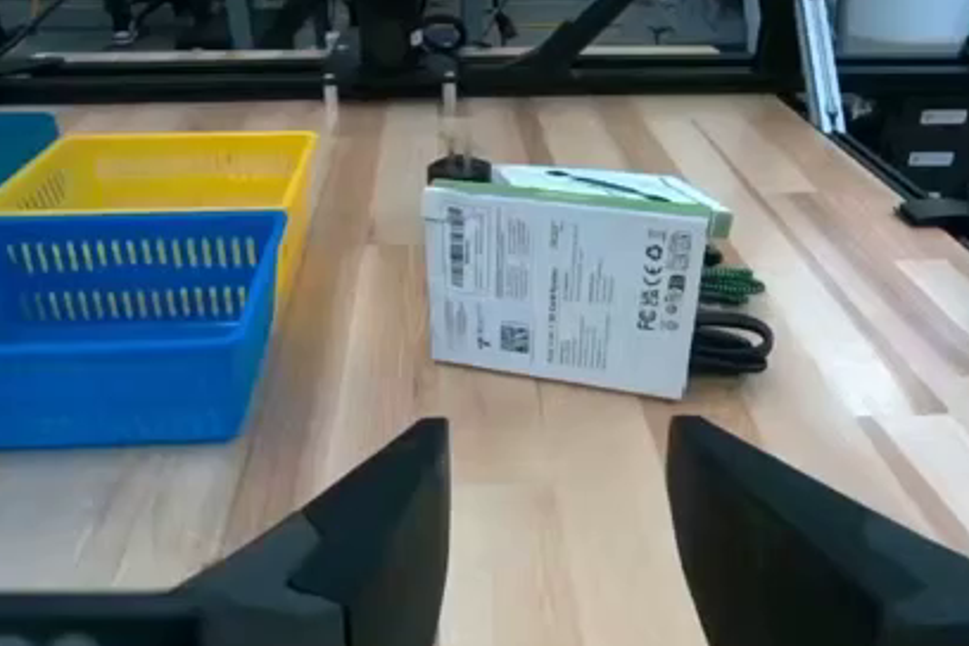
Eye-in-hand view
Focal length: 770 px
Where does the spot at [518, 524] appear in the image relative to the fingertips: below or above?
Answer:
In the image, the spot at [518, 524] is below the fingertips.
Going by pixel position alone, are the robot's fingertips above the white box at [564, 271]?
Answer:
No.
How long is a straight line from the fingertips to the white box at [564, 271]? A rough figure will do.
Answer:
I estimate 9 inches.
